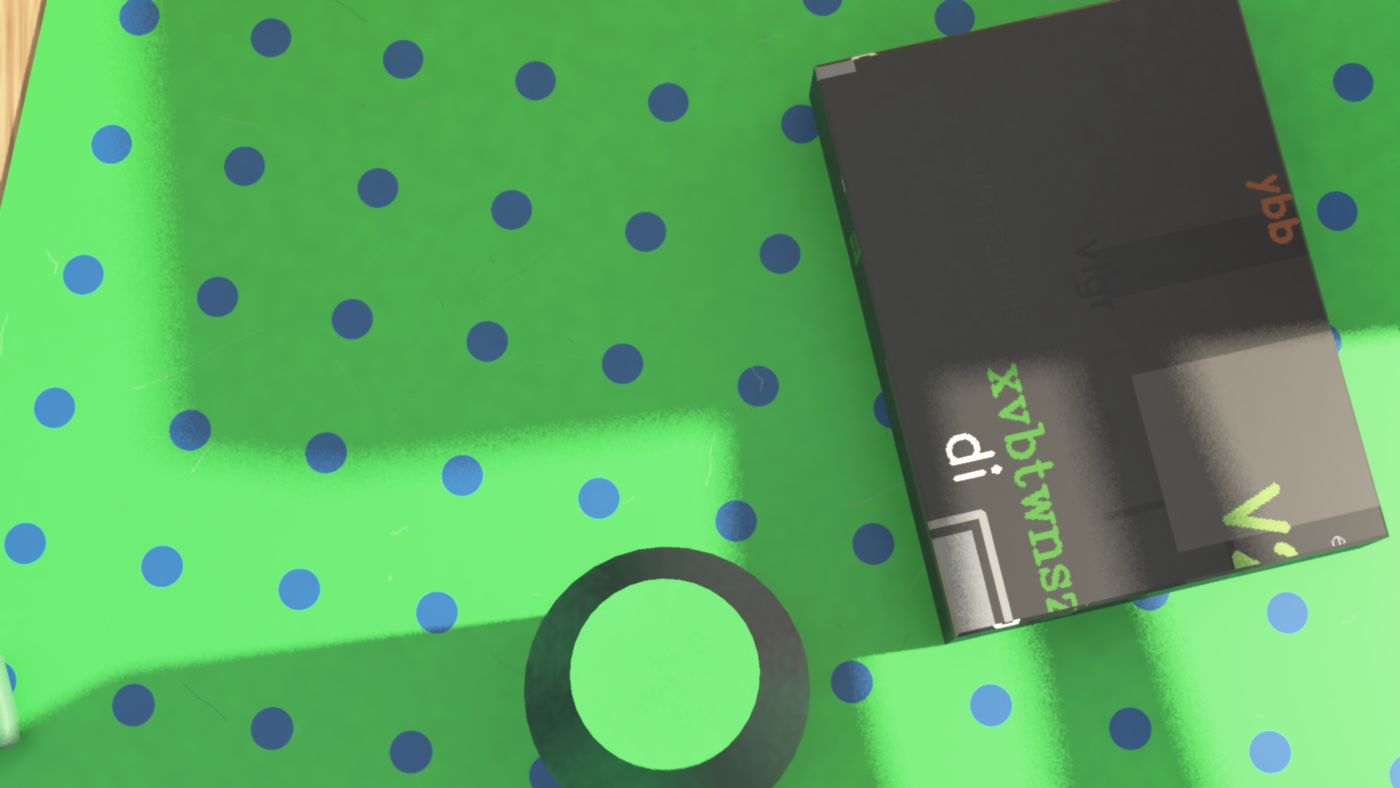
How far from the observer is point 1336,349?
52.6 cm

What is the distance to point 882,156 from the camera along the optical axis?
0.532 metres

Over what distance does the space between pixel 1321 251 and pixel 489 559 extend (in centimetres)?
20.4

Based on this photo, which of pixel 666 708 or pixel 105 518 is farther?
pixel 105 518

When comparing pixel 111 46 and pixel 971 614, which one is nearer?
pixel 971 614

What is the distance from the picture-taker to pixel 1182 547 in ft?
1.699

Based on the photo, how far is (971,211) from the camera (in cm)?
53.0

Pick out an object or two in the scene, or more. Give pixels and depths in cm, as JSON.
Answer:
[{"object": "bottle", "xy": [667, 676], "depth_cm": 38.0}]

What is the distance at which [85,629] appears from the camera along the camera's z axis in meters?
0.538

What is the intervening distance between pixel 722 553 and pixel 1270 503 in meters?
0.121

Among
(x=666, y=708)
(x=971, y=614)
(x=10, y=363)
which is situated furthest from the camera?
(x=10, y=363)

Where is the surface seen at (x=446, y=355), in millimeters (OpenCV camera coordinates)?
(-58, -9, 549)

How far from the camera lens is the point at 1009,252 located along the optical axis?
0.529 metres

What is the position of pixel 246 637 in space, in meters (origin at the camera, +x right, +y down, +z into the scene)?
(-0.102, 0.055, 0.538)

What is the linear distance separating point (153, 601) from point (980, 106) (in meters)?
0.216

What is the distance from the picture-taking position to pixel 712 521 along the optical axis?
0.543m

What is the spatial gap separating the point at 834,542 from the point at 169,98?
186 millimetres

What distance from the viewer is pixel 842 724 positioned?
535mm
